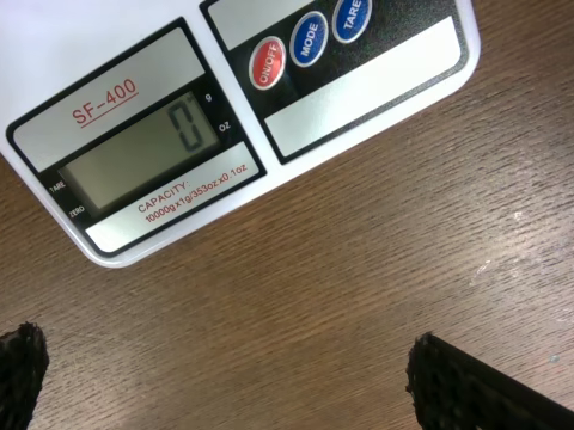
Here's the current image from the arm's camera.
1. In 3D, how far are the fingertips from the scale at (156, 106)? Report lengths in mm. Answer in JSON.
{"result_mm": 78}
